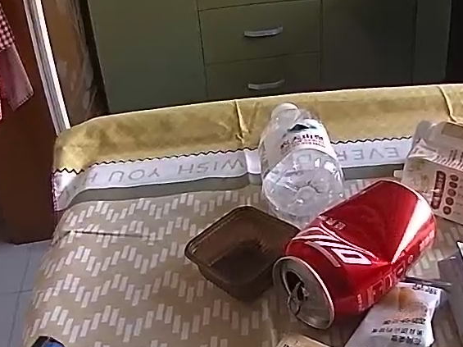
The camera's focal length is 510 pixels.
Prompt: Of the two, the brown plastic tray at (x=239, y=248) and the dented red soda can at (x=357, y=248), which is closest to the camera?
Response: the dented red soda can

